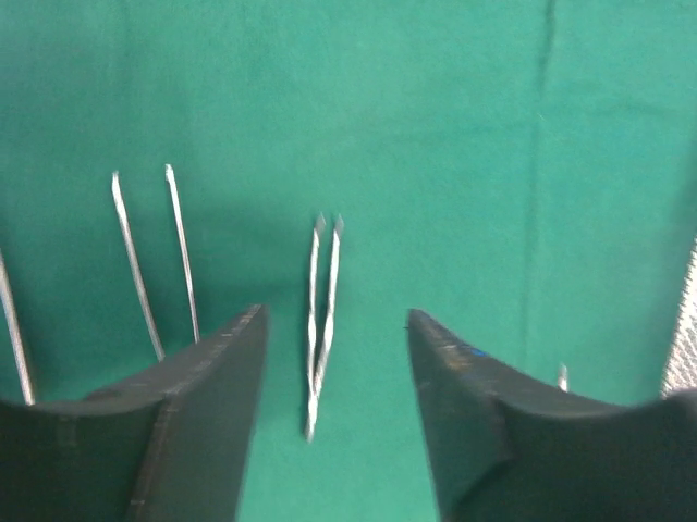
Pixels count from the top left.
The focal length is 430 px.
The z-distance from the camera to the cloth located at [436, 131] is 18 cm.
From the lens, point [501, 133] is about 20 cm away.
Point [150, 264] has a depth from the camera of 14 cm.
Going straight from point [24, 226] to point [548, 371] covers 27 cm.
